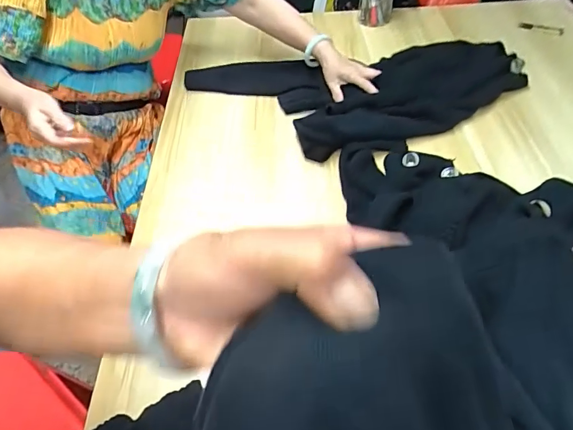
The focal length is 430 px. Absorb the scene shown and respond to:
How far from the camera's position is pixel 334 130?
2.521ft

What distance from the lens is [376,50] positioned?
1.087 m

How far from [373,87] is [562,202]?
40.7 centimetres

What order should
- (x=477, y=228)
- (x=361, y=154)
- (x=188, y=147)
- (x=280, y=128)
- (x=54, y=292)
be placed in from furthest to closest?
(x=188, y=147)
(x=280, y=128)
(x=361, y=154)
(x=477, y=228)
(x=54, y=292)

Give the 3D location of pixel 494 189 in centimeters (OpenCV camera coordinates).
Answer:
(28.3, -3.5, 58.3)

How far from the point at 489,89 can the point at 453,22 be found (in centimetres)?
33.6

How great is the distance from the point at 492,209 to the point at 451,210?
5.0 cm

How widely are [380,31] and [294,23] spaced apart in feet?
1.091

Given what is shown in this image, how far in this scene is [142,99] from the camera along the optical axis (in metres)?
0.986

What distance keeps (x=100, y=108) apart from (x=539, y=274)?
0.871 m

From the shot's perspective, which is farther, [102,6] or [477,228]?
[102,6]

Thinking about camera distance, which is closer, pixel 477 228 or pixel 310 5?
pixel 477 228

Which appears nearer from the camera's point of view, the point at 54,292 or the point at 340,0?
the point at 54,292

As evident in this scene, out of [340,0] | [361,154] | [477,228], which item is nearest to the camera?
[477,228]

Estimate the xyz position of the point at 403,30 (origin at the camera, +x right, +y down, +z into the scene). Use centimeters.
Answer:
(30.0, -47.5, 110.1)

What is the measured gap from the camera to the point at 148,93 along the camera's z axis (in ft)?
3.333

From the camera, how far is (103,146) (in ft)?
3.075

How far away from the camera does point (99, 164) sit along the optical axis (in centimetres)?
95.0

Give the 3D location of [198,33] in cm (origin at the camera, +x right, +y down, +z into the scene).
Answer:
(-24.1, -49.7, 117.3)

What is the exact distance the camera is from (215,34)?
1.139 m

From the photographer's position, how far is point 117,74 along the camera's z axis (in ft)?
2.924

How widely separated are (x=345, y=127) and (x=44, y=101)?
19.31 inches

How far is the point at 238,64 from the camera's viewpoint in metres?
0.936
